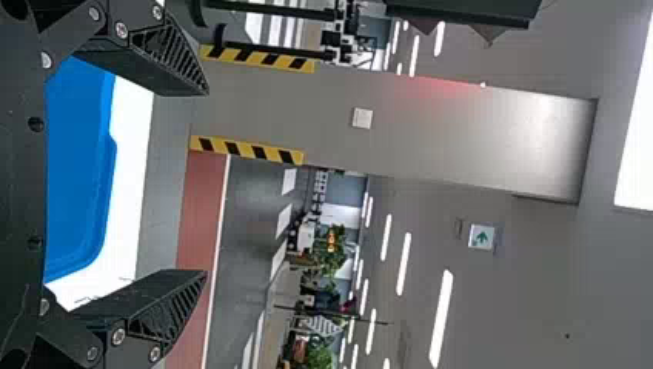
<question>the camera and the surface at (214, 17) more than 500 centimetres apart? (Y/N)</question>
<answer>N</answer>
